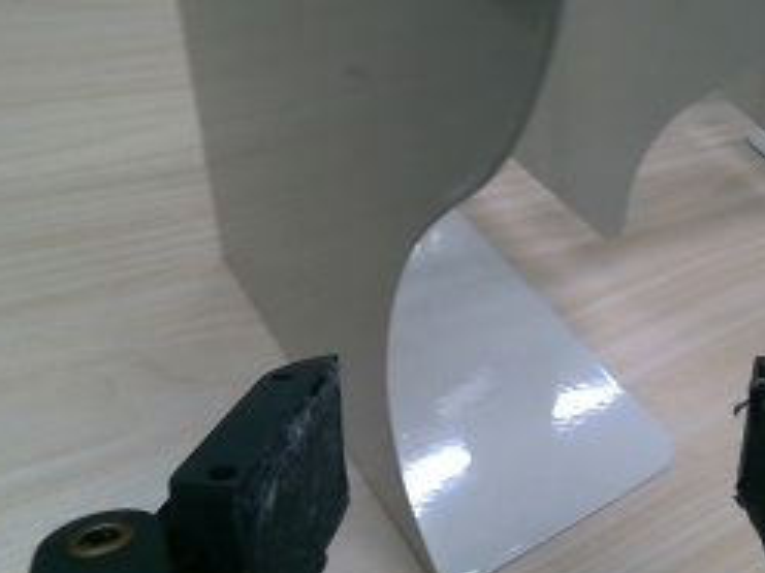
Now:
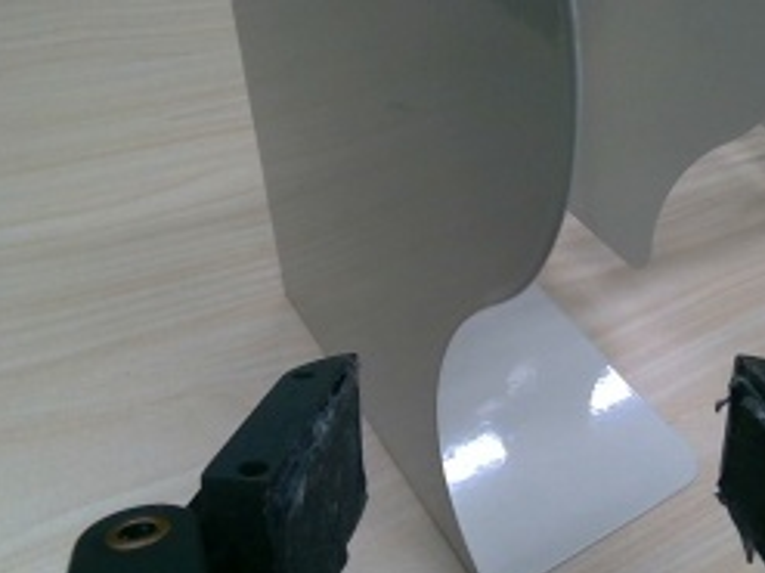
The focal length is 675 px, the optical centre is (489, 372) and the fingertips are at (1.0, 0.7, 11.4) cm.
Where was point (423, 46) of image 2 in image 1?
out of view
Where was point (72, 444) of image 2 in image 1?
out of view
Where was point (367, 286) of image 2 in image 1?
[313, 253]
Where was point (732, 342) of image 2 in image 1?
[708, 322]
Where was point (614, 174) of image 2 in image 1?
[588, 137]
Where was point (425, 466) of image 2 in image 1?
[375, 444]
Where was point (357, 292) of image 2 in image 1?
[303, 259]
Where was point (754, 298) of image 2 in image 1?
[730, 280]
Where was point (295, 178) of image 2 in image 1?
[237, 139]
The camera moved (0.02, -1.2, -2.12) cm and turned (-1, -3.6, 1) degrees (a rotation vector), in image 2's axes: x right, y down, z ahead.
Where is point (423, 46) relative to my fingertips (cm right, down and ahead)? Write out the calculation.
In image 1: out of view, so can't triangulate
Depth ~ 10.4 cm
Right of the camera = (x - centre x) * depth / focal length = (423 - 489) * 10.4 / 675 = -1.0 cm
Down from the camera = (y - centre y) * depth / focal length = (46 - 372) * 10.4 / 675 = -5.0 cm
From the fingertips = (right, down, depth) - fingertips = (-1.0, -5.0, 10.4) - (1.0, 0.7, 11.4) = (-2.0, -5.7, -1.0) cm
Would closing now pinch that exact spot? no
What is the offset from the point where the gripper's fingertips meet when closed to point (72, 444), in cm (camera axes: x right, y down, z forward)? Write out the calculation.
In image 1: out of view, so can't triangulate
Depth ~ 20.0 cm
Right of the camera ~ -12.5 cm
Down from the camera ~ 2.2 cm
From the fingertips = (right, down, depth) - fingertips = (-12.5, 2.2, 20.0) - (1.0, 0.7, 11.4) = (-13.5, 1.5, 8.6) cm
Would closing now pinch that exact spot? no
